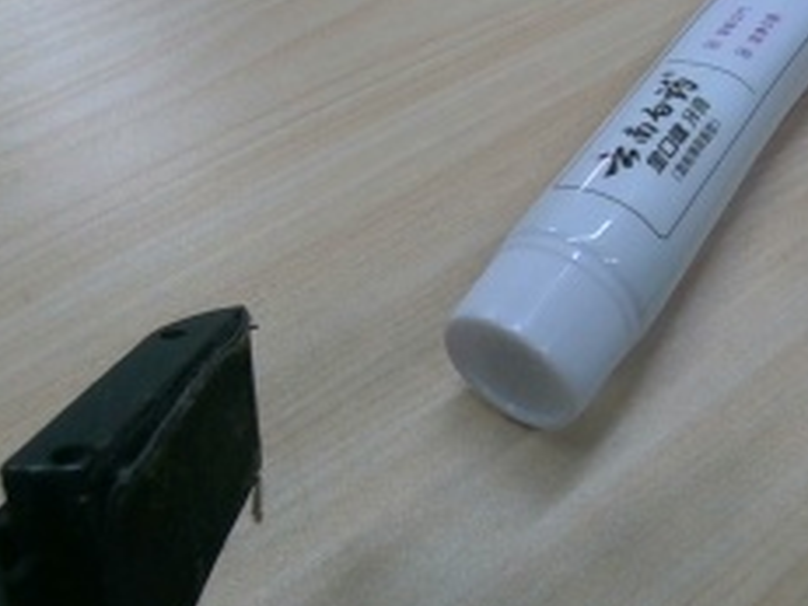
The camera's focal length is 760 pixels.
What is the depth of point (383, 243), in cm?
16.2
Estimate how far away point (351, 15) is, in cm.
21.0
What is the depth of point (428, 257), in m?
0.160
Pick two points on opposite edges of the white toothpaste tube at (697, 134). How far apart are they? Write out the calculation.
True size ≈ 2.8 cm
Edges: (633, 86), (745, 170)
Size in pixels = sqrt((745 - 633)^2 + (170 - 86)^2) = 140 px
